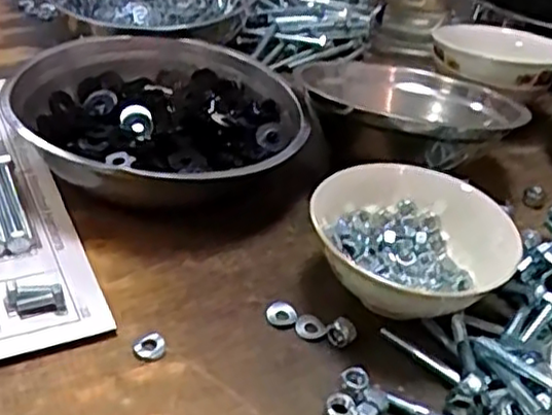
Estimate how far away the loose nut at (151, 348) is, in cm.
48.3
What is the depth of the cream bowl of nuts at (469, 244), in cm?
53.5
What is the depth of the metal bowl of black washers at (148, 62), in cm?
65.5
